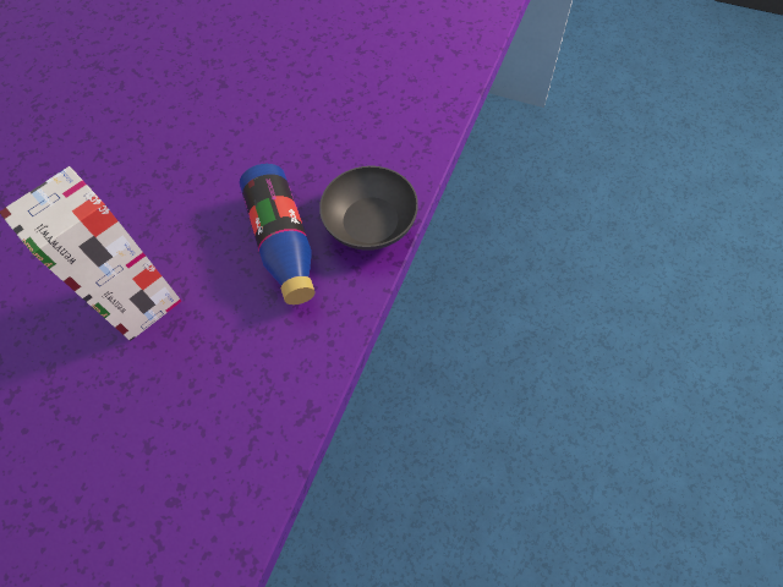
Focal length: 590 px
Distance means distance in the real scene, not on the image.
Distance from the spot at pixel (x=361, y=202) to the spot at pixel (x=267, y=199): 104 millimeters
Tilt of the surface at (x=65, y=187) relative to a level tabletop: 0 degrees
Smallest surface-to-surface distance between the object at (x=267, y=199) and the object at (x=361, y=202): 20 millimeters
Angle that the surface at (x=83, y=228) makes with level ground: 89 degrees
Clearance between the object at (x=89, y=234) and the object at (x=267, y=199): 89 millimeters
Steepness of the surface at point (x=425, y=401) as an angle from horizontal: 0 degrees
